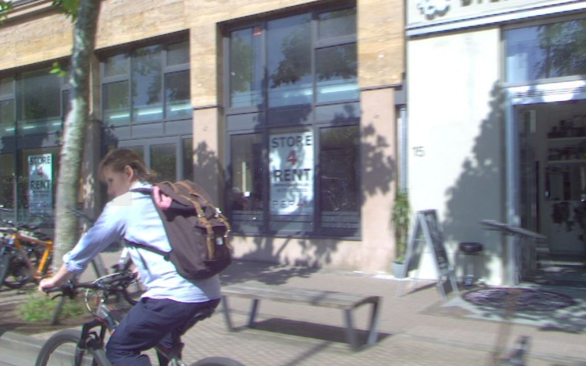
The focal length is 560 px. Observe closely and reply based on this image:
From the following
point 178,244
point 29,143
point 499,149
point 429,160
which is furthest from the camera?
point 29,143

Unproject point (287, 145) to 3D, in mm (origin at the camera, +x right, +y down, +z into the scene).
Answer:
(-94, -691, 10701)

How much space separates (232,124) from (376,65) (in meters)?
3.38

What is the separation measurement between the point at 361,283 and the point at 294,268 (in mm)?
1809

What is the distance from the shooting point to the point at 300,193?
10553mm

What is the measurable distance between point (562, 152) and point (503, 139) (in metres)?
4.42

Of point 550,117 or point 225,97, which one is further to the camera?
point 550,117

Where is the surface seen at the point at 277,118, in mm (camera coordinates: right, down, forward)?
(-290, -1189, 10764)

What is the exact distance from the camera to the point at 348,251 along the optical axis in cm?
982

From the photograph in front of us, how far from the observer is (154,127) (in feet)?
41.4

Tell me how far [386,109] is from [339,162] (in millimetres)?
9888

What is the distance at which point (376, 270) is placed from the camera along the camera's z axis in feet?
30.7

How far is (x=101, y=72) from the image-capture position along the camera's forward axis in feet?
44.4

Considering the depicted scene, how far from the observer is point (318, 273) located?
31.7 feet

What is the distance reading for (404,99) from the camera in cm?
920

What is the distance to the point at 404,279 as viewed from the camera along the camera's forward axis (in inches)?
353

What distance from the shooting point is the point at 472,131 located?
845 cm

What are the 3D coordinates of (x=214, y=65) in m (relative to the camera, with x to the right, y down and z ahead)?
(-1.56, -2.27, 11.37)

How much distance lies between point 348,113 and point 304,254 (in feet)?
8.53

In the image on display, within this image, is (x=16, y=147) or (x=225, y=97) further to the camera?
(x=16, y=147)

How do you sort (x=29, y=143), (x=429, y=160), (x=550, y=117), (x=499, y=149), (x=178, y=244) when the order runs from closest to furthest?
1. (x=178, y=244)
2. (x=499, y=149)
3. (x=429, y=160)
4. (x=550, y=117)
5. (x=29, y=143)

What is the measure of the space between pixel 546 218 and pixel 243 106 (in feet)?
23.3

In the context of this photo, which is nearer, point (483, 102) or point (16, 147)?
point (483, 102)
